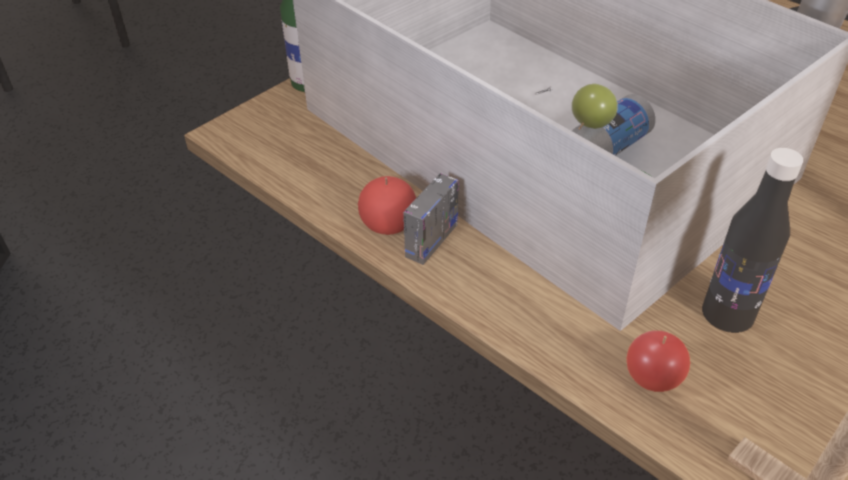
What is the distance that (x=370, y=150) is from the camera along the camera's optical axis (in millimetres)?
1178

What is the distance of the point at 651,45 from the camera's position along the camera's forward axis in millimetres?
1210

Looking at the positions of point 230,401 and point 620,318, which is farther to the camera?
point 230,401

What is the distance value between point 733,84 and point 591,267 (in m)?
0.402

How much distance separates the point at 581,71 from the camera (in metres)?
1.327

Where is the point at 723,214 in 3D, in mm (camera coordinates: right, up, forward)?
(358, 30, 982)

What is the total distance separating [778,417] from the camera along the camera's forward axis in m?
0.858

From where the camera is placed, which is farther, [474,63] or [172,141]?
[172,141]

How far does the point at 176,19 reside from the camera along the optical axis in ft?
9.055

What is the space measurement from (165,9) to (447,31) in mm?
1752

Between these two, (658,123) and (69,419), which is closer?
(658,123)

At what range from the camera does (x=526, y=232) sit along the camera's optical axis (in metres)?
0.988

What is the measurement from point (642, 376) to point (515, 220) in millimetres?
246

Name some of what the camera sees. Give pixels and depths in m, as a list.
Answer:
- bottle [753,248]: 0.850 m

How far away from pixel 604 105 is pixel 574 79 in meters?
0.257

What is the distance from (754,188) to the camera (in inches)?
39.86

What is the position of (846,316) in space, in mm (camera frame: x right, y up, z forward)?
(491, -89, 955)

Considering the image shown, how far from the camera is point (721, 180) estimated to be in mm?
914
